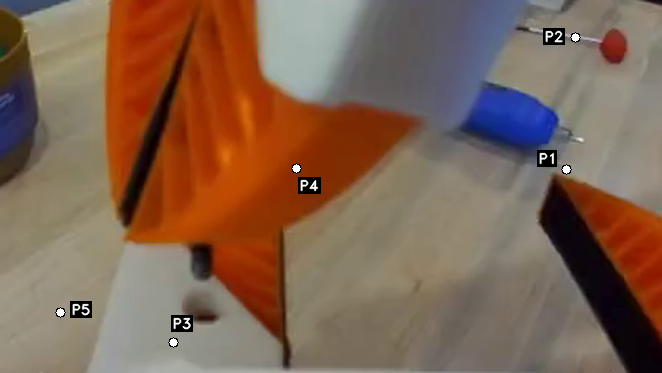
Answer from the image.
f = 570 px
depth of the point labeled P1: 51 cm
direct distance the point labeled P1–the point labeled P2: 30 cm
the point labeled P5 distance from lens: 33 cm
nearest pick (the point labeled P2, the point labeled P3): The point labeled P3
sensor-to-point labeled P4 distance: 8 cm
